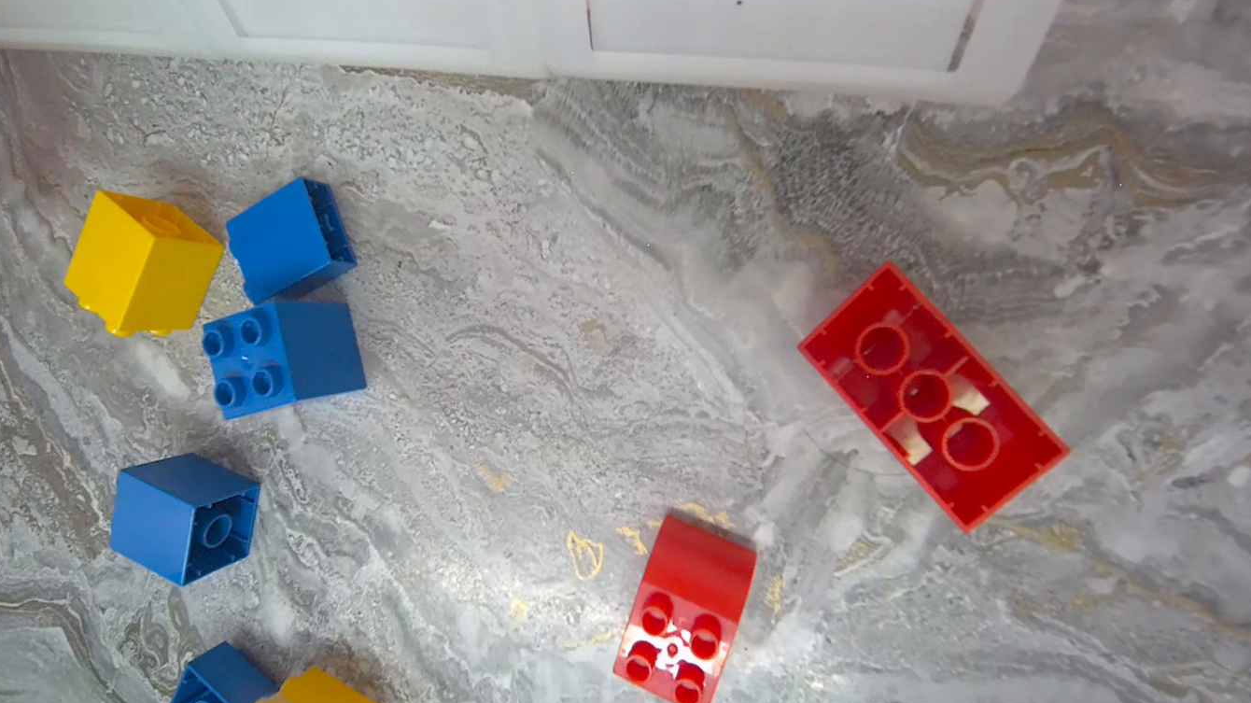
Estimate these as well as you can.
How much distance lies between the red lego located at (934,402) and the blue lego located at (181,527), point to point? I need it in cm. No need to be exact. About 26 centimetres.
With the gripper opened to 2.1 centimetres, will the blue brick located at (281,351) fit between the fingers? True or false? False
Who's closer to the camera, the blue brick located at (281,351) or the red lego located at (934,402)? Should be the red lego.
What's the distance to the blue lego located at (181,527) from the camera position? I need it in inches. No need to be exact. Its depth is about 9 inches.
